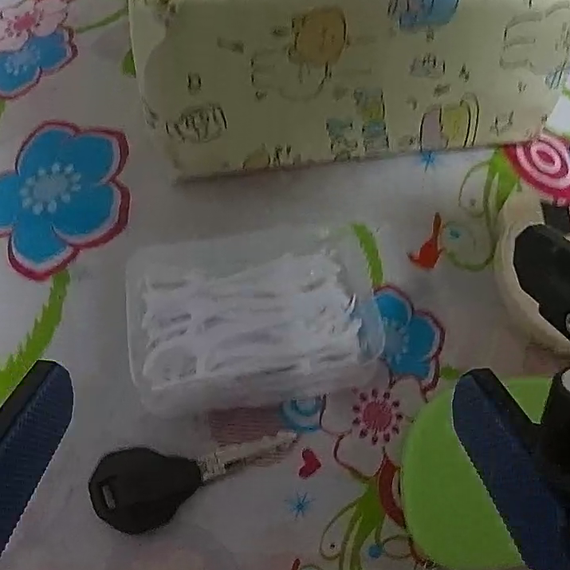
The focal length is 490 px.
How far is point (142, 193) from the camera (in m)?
0.220
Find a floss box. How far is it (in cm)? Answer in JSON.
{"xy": [246, 322], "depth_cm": 16.9}
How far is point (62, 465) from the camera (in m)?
0.152
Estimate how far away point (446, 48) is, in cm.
17.0
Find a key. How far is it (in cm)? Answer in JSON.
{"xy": [167, 481], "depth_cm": 14.7}
